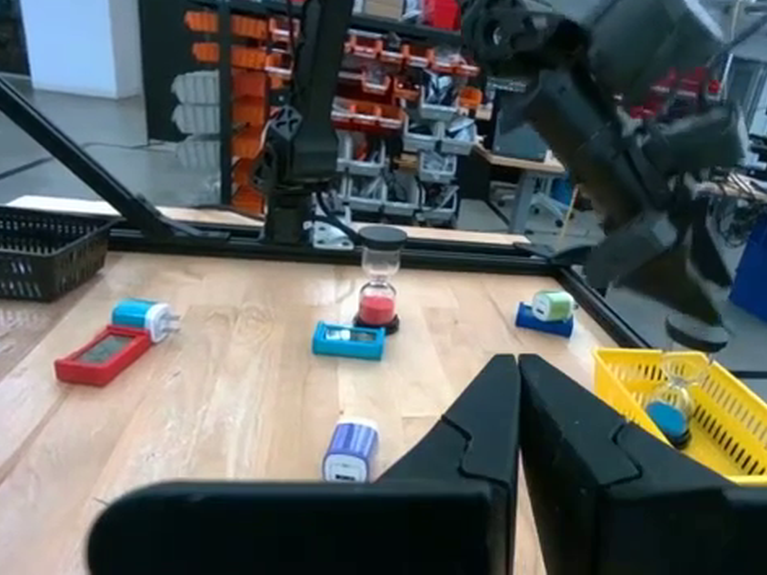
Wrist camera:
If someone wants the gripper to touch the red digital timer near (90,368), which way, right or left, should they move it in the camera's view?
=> Left
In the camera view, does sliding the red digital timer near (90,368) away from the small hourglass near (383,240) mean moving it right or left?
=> Left
